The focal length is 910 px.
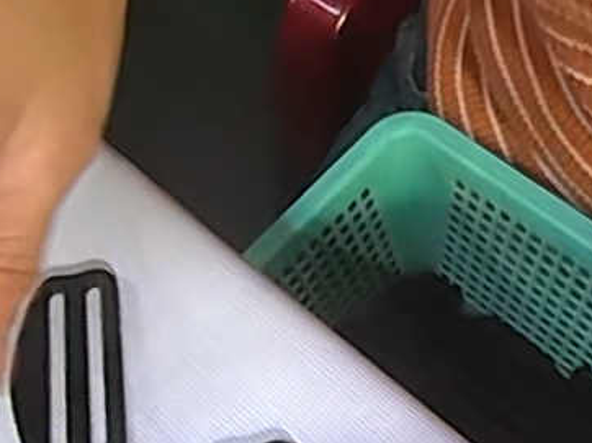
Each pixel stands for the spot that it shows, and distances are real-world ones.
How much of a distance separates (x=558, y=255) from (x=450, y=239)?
0.206 ft

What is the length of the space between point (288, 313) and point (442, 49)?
0.216 meters

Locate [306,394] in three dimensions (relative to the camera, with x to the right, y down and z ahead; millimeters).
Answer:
(3, 44, 228)

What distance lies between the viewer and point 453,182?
0.375 metres

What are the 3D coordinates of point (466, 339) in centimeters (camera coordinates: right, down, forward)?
(8.0, 5.6, 42.4)

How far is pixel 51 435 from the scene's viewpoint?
224mm

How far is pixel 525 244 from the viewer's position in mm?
365

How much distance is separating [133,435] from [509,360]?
0.234 metres

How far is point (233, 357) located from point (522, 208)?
0.164m

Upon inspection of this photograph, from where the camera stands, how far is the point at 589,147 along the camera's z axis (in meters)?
0.321

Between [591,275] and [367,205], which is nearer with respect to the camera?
[591,275]

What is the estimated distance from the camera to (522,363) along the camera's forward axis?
0.411 m

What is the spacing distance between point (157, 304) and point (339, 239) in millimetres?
152

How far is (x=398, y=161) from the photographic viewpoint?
374 millimetres

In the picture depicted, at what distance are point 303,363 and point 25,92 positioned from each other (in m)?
0.097

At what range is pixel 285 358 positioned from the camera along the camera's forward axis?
23.3 centimetres

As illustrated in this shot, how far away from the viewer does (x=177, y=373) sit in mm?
233

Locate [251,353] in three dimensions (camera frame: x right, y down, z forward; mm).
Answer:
(-12, 34, 234)

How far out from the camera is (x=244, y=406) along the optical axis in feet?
0.743

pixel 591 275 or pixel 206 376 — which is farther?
pixel 591 275

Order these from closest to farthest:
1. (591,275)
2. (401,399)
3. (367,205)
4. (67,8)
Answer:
(67,8)
(401,399)
(591,275)
(367,205)

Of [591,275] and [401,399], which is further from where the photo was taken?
[591,275]

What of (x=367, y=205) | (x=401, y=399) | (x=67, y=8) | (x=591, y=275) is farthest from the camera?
(x=367, y=205)
